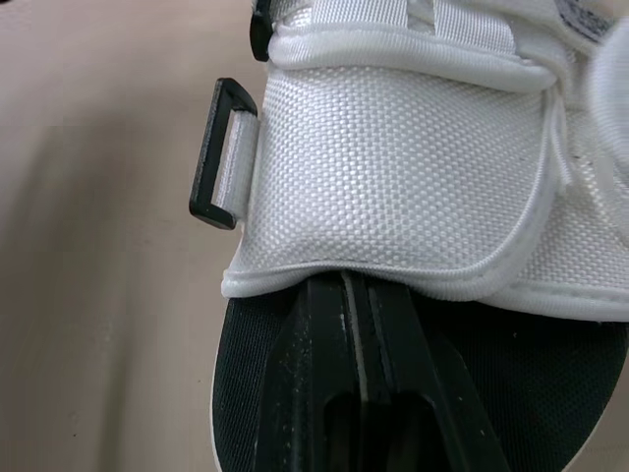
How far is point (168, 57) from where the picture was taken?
199mm

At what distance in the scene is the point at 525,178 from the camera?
0.085 m

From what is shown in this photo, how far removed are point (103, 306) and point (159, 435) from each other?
0.157 feet

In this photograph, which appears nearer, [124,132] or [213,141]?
[213,141]

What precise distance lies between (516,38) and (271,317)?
0.284 ft

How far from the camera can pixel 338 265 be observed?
0.234 feet

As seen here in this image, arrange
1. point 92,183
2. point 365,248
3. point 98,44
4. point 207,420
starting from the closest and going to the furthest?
point 365,248
point 207,420
point 92,183
point 98,44

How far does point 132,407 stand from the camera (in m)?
0.110

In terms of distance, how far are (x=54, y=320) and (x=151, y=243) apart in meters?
0.039

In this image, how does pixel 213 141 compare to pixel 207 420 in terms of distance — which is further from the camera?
pixel 207 420

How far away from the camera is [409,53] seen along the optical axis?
0.082 meters

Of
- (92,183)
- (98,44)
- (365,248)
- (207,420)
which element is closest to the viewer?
(365,248)

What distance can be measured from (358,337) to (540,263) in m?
0.048

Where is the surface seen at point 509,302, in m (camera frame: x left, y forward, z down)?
(-0.041, 0.081, 0.014)

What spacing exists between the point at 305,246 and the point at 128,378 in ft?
0.254

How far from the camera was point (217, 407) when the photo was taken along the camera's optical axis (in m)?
0.087

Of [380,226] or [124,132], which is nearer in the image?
[380,226]

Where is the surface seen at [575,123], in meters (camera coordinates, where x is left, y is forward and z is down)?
(-0.062, 0.091, -0.027)

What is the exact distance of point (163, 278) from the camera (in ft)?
0.430

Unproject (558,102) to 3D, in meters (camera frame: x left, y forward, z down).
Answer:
(-0.059, 0.093, -0.032)

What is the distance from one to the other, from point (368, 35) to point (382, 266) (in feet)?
0.161

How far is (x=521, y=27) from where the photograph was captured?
0.301ft

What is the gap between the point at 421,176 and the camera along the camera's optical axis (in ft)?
0.253
